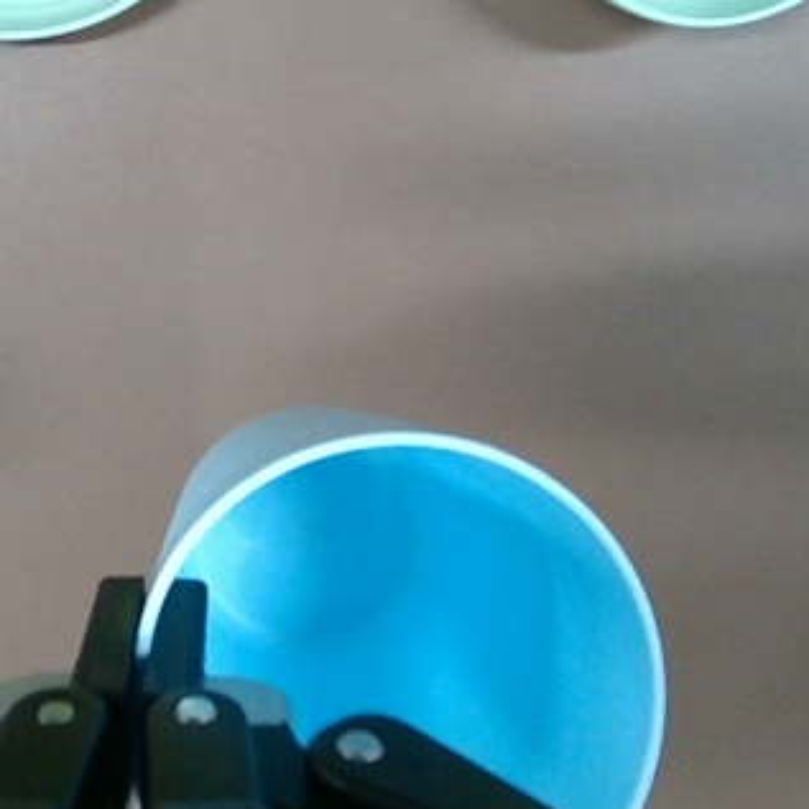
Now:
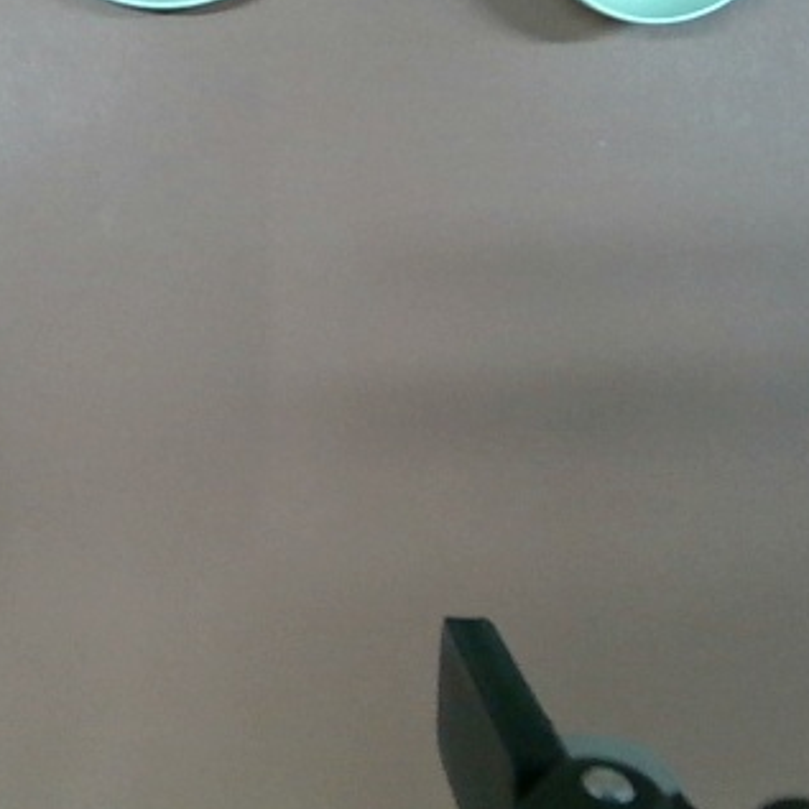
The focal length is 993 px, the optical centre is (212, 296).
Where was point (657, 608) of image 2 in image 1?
[732, 782]
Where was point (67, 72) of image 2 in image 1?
out of view
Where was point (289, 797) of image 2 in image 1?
out of view
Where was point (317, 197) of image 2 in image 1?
[256, 279]
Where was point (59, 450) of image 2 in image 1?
out of view
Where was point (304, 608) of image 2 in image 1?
hidden
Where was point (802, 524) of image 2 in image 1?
out of view
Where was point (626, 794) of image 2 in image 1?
on the gripper
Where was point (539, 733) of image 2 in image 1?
on the gripper
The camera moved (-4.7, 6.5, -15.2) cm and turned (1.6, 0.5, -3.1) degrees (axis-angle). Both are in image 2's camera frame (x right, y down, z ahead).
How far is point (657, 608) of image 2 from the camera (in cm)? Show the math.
Match in image 1: (732, 782)
Lens distortion: small
Corrected for the turn = (732, 782) rotated by (-1.6, -0.5, 3.1) degrees = (700, 842)
Shift in y = 842 - 608 = 234 px
Pixels from centre = 842 - 296 = 546 px
Depth = (focal length × move down - pixels from centre × move ahead) / shift = (993 × 6.5 - 546 × (-15.2)) / 234 = (6454.5 - (-8299.2)) / 234 = 14753.7 / 234 = 63.1 cm
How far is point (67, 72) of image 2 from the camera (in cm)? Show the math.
Match in image 1: out of view, so can't triangulate
Depth ≈ 58.1 cm
